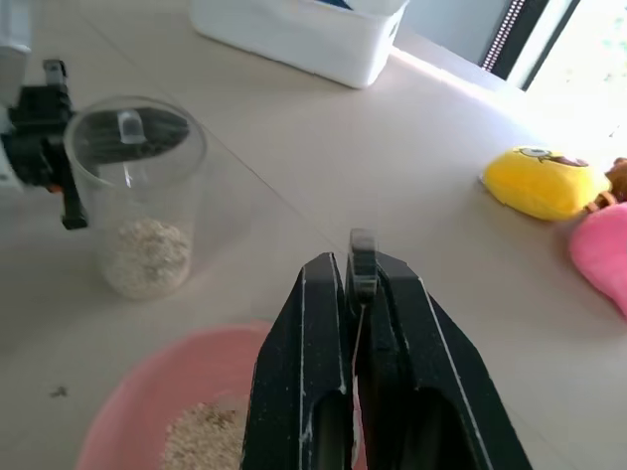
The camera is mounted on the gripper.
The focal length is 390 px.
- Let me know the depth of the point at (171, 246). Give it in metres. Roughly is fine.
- 0.24 metres
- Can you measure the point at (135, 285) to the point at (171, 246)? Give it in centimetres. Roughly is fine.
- 3 centimetres
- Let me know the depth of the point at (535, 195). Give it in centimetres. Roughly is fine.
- 34 centimetres
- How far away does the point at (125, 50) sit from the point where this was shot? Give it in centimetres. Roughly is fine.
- 45 centimetres
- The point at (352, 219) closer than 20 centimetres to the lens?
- no
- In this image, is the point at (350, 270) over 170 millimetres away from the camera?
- no
